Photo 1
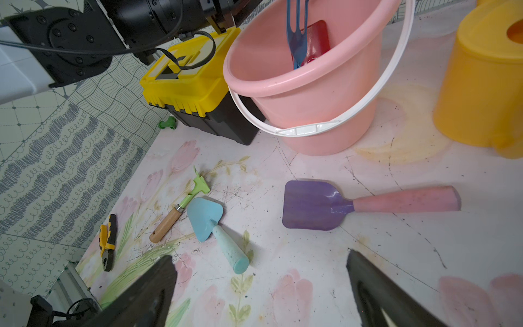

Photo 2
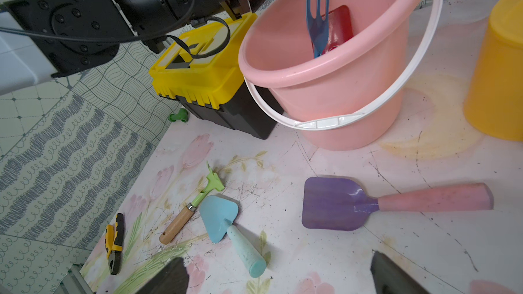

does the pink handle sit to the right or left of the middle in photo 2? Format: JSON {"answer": "right"}
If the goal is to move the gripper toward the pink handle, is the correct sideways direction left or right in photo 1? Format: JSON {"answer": "right"}
